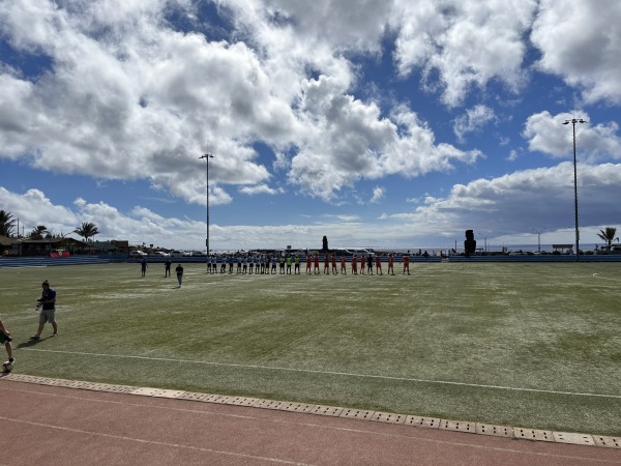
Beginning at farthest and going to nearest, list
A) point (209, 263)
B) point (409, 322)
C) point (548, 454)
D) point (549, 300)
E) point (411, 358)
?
point (209, 263), point (549, 300), point (409, 322), point (411, 358), point (548, 454)

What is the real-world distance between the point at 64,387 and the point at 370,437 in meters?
5.39

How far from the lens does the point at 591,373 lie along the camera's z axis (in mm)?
7855

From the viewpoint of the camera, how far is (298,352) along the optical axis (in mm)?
9609

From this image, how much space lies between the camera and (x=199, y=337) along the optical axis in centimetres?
1134

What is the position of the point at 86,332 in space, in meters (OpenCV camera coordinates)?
(-6.14, 2.74, 12.01)

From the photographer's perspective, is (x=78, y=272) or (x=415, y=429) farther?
(x=78, y=272)

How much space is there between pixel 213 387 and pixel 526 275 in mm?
27607

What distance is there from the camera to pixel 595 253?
5981 centimetres

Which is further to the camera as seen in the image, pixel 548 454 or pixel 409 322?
pixel 409 322

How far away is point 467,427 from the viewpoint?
5.74 m

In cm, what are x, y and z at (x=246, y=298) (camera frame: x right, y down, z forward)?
(-272, 281, 1875)

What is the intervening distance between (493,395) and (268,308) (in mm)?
10086

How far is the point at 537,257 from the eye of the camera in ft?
180

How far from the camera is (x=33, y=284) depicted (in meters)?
26.9

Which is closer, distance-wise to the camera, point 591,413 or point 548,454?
point 548,454

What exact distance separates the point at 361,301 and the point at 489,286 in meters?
9.04

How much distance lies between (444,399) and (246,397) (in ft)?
10.1

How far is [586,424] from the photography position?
19.0 ft

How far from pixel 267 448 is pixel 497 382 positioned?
4.30 m

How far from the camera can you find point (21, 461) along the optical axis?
5098 millimetres

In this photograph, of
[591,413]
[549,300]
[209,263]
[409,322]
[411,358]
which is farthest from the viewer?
[209,263]

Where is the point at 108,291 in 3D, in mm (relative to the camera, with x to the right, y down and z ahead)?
(-10220, 2954, 22125)
